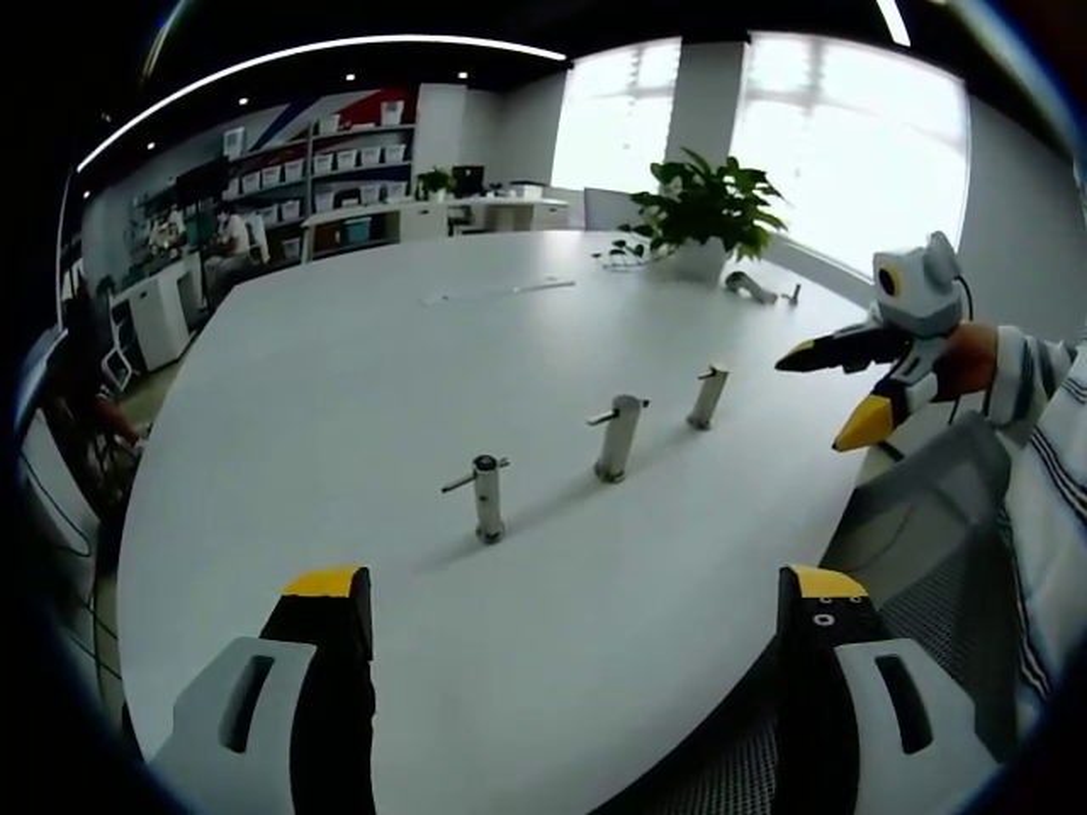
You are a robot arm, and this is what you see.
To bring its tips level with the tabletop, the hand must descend 8.0 cm.
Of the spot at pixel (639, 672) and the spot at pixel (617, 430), the spot at pixel (617, 430) is higher.
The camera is 19.5 cm above the tabletop.
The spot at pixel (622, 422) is 5.5 cm above the tabletop.
